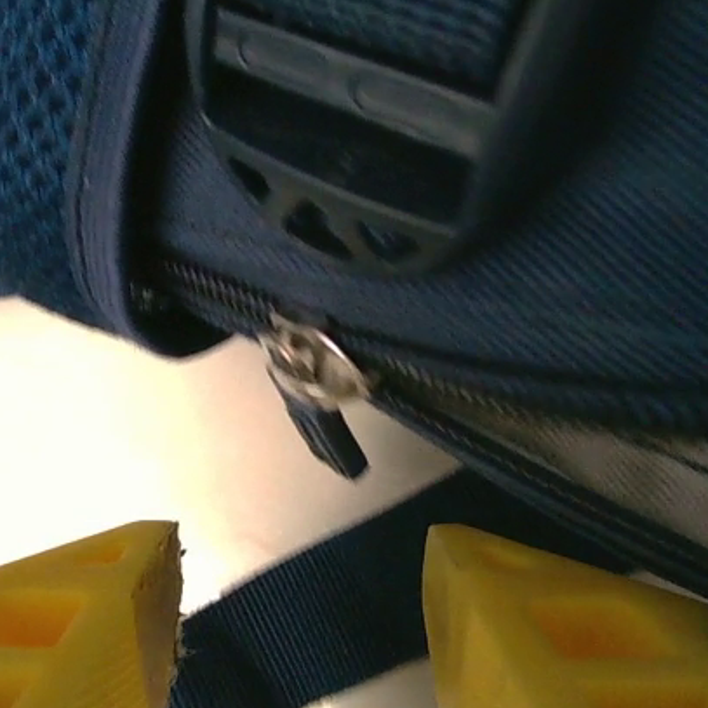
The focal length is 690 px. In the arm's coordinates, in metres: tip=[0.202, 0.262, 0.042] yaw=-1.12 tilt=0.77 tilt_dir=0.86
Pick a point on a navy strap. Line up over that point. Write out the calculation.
Navy strap: pixel (313, 618)
Spot straight below the gripper: (357, 539)
Offset right in the image ~ -0.007 m
Offset up in the image ~ -0.013 m
Image right, in the arm's axes = (cos(yaw), sin(yaw)) = (cos(-1.12), sin(-1.12)) = (0.436, -0.900)
Image up, in the arm's axes = (-sin(yaw), cos(yaw)) = (0.900, 0.436)
Move = offset right * image right + offset up * image up = -0.007 * (0.436, -0.900) + (-0.013) * (0.900, 0.436) = (-0.015, 0.001) m
New position = tip + move = (0.202, 0.262) + (-0.015, 0.001) = (0.187, 0.263) m
Distance to move = sqrt((-0.015)**2 + 0.001**2) = 0.015 m
Lined up already (within 0.02 m)? 0.015 < 0.02, so yes
